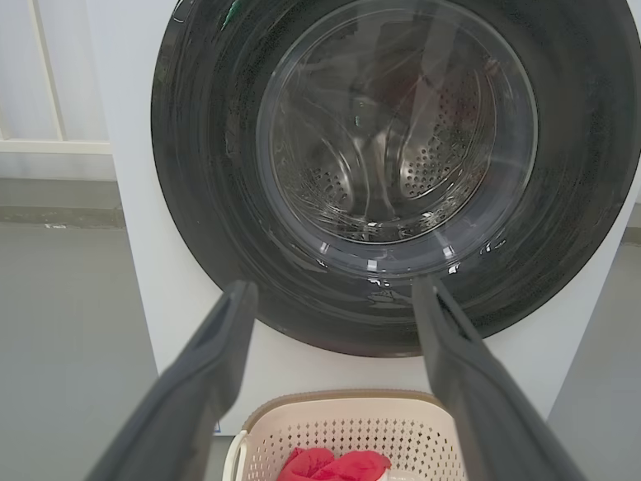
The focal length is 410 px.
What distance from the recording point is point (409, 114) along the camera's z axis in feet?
1.39

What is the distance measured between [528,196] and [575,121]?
0.09 metres

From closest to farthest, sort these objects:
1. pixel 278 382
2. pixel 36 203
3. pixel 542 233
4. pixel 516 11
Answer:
1. pixel 516 11
2. pixel 542 233
3. pixel 278 382
4. pixel 36 203

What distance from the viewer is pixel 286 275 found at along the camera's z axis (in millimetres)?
448

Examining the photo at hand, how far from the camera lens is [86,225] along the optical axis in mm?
1206

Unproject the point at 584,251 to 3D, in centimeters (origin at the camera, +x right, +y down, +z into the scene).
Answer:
(27.5, 1.2, 41.1)

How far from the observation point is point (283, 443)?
0.56 m

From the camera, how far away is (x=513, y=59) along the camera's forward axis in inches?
13.77

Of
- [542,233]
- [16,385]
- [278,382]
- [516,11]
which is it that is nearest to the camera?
[516,11]

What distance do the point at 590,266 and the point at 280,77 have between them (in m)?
0.42

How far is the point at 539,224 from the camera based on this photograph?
41.5 cm

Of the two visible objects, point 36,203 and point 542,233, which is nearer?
point 542,233

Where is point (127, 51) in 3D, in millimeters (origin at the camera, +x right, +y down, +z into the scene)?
(-169, -165, 354)

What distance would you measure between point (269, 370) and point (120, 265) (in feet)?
2.17

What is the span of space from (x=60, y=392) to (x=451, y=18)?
792mm

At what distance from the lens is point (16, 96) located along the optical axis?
1.11 metres

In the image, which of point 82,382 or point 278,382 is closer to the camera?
point 278,382

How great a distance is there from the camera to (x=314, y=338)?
0.48 meters

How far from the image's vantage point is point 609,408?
0.68 meters

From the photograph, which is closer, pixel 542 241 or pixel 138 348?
pixel 542 241

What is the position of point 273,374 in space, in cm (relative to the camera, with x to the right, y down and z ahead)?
(-6.2, 17.7, 55.3)

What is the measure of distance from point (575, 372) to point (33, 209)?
1.39m

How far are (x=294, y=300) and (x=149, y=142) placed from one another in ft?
0.72
